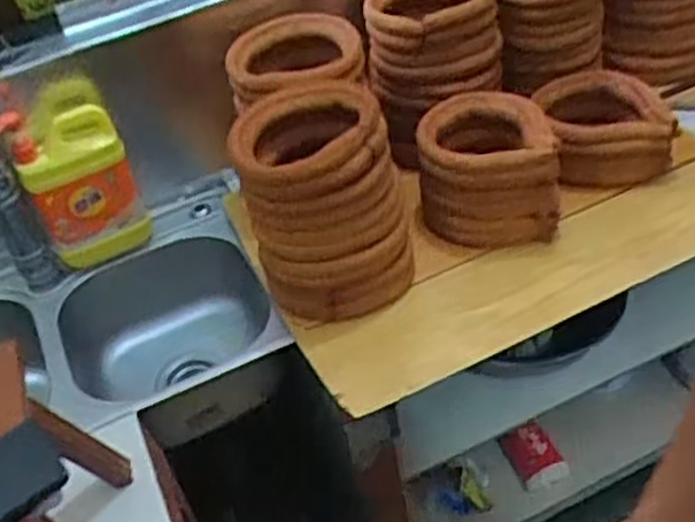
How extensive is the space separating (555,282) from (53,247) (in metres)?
0.769

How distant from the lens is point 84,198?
1.217m

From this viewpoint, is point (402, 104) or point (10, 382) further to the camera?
point (402, 104)

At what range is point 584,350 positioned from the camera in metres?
1.281

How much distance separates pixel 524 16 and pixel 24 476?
0.956 meters

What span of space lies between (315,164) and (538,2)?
524mm

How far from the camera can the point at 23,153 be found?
1.152 meters

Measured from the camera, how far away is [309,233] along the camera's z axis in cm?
101.3

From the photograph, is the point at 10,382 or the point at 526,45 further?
the point at 526,45

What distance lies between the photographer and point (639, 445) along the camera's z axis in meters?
1.585

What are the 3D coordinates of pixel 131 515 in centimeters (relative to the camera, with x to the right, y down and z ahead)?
(-24.5, 28.9, 91.7)

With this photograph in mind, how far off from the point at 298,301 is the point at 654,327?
0.607m

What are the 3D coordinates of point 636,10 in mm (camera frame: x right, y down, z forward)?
(464, -401, 1291)

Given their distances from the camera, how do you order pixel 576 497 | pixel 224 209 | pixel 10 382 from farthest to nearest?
pixel 576 497, pixel 224 209, pixel 10 382

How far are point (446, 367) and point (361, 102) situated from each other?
369mm

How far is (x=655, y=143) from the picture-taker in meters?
1.253

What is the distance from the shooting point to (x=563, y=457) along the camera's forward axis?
60.73 inches

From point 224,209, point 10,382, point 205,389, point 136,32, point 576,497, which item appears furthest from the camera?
point 576,497

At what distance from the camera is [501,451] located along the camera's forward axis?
146.9 centimetres

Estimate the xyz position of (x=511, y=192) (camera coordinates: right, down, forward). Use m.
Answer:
(0.228, -0.095, 1.119)

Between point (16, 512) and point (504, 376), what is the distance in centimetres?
80.0

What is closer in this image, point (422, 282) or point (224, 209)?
point (422, 282)

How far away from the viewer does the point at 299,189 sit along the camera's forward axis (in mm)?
971
